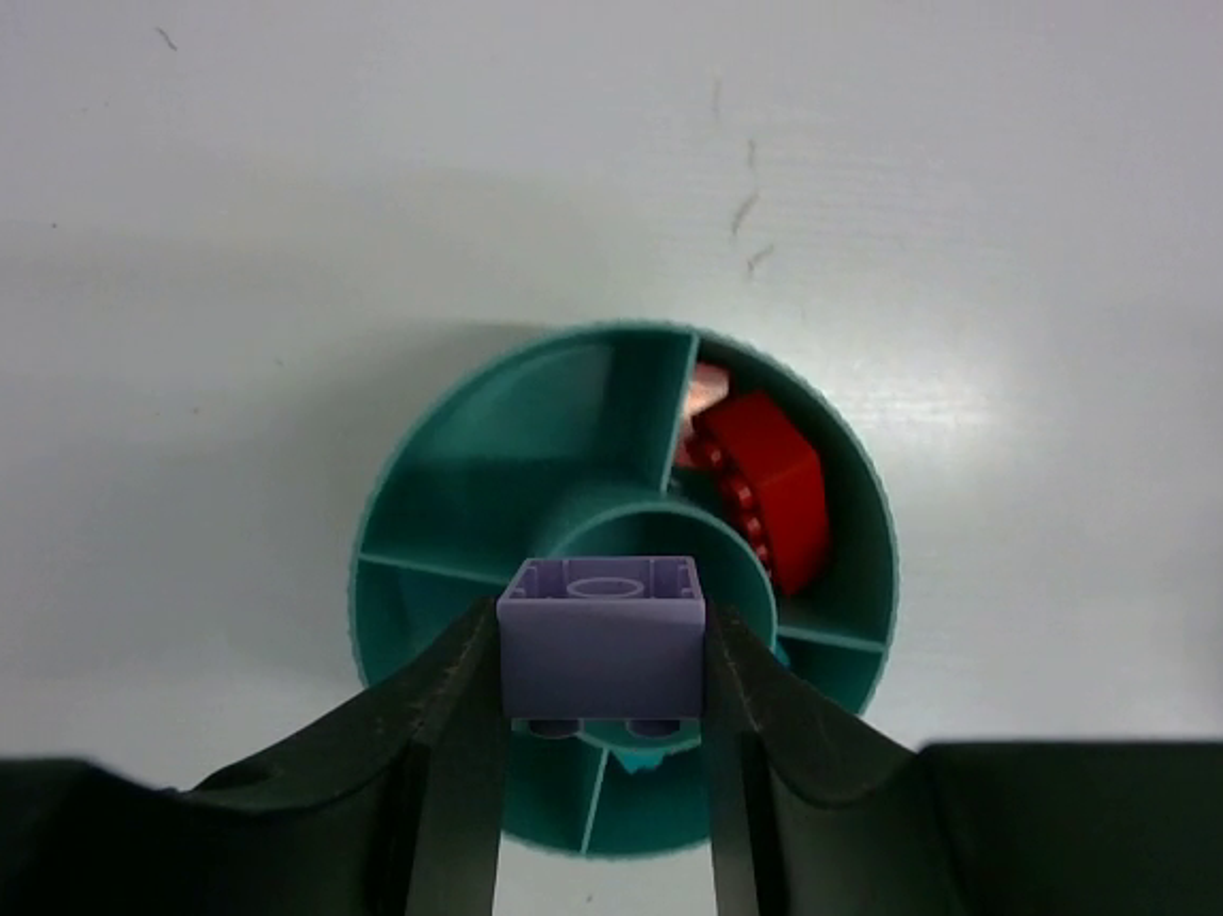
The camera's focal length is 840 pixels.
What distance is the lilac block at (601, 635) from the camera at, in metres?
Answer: 0.13 metres.
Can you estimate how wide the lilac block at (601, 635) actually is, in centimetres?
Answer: 3 centimetres.
